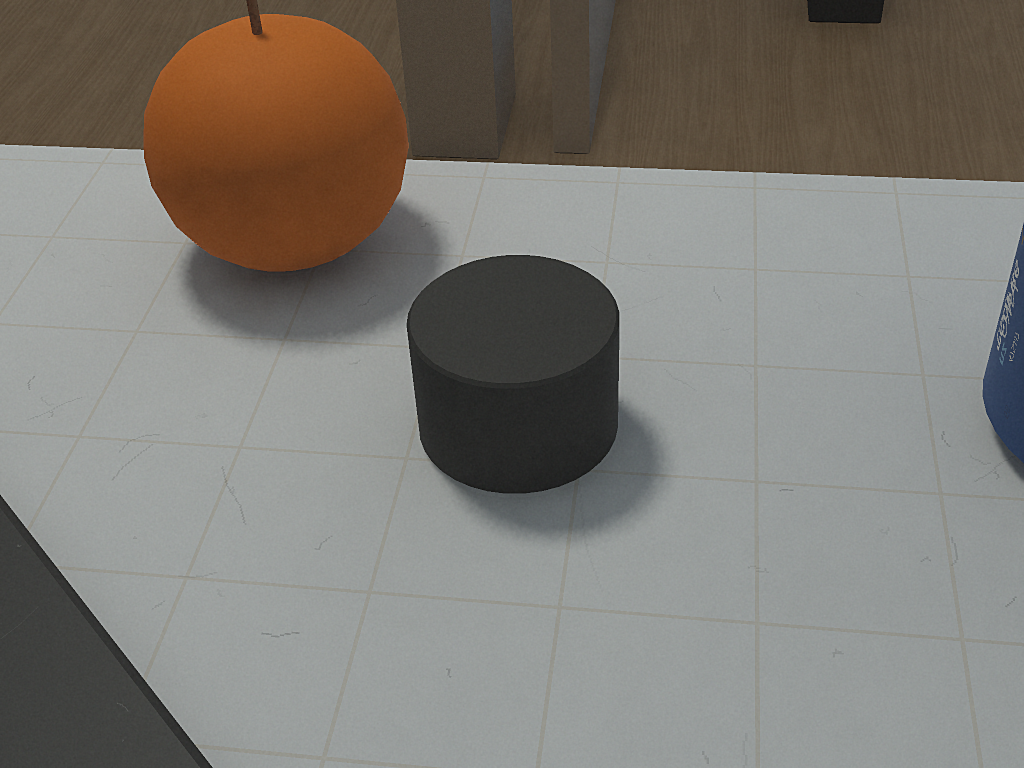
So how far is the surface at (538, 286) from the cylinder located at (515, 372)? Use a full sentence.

The real-world distance between the surface at (538, 286) and the cylinder located at (515, 372) is approximately 2.9 centimeters.

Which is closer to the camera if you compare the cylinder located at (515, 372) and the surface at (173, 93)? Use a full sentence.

Of the cylinder located at (515, 372) and the surface at (173, 93), the shallower in depth is the cylinder located at (515, 372).

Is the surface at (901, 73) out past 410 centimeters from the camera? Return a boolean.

false

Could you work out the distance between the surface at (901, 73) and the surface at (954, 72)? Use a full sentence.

The surface at (954, 72) lies at a distance from the surface at (901, 73) of about 7.9 centimeters.

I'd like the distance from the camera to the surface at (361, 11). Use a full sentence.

Relative to the camera, the surface at (361, 11) sits at a depth of 222.2 centimeters.

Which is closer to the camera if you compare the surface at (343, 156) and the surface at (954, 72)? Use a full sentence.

Looking at the surface at (343, 156) and the surface at (954, 72), what sits nearer the lens is the surface at (343, 156).

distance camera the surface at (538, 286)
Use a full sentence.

The surface at (538, 286) sits 28.7 centimeters from the camera.

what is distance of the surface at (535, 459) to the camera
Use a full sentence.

The estimated depth of the surface at (535, 459) from the camera is 27.7 centimeters.

